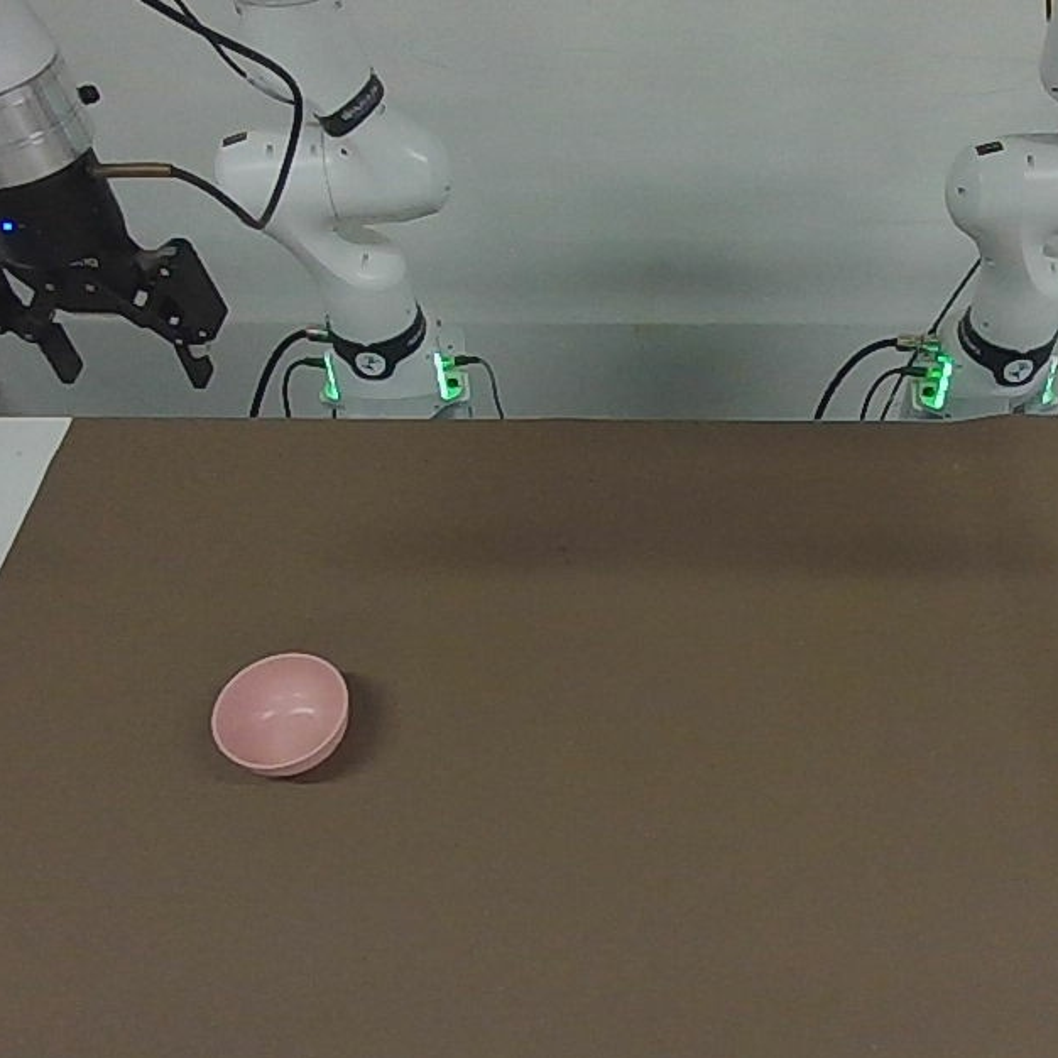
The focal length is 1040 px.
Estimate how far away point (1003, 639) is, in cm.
105.9
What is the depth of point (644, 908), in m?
0.89
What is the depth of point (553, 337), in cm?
194.5
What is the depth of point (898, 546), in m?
1.13
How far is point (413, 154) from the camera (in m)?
1.11
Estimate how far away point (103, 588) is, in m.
1.08
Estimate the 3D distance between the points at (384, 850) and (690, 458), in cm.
55.7
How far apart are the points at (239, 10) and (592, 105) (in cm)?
70.6
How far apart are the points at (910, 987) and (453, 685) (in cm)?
50.2
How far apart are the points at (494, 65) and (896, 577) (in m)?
1.02
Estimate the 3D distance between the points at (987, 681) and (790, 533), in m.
0.27
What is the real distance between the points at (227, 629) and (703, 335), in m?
1.17
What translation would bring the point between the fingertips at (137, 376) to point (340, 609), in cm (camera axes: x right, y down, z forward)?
2.3, 16.0, 36.2
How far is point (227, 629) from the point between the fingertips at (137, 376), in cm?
39.7
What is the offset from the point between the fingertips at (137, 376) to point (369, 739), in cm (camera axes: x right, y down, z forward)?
7.9, 28.3, 27.4
